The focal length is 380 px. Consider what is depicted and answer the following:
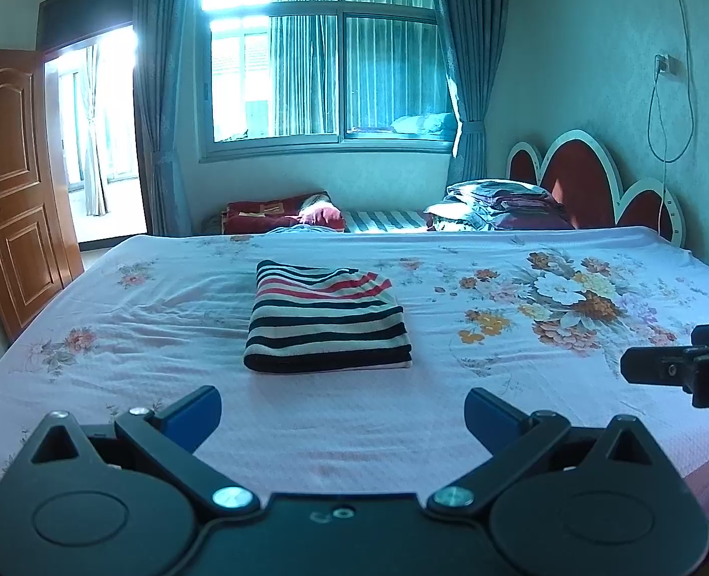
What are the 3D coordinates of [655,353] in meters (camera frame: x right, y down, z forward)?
(0.272, 0.055, 0.253)

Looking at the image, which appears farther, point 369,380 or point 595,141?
point 595,141

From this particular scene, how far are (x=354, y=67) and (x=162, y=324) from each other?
6.937ft

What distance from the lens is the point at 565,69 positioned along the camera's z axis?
163.7 centimetres

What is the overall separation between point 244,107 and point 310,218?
3.151 feet

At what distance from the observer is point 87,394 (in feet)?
1.268

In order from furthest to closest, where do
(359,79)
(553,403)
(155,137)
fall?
(359,79) > (155,137) > (553,403)

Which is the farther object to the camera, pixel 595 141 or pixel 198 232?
pixel 198 232

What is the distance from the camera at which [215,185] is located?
214.0 centimetres

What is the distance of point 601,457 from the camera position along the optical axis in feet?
0.208

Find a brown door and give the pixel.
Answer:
(6, 176)

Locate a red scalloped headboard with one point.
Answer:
[600, 187]

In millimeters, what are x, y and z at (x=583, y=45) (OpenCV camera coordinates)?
(1248, -1328, 1427)

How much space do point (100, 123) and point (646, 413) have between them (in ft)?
14.663

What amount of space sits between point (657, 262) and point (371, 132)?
1901mm

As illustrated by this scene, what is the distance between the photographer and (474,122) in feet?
7.074

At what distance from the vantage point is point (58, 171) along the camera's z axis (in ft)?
6.414

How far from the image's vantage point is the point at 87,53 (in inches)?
103.31

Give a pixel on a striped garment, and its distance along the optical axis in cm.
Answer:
[326,324], 51.5 cm

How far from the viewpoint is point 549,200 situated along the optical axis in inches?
61.46
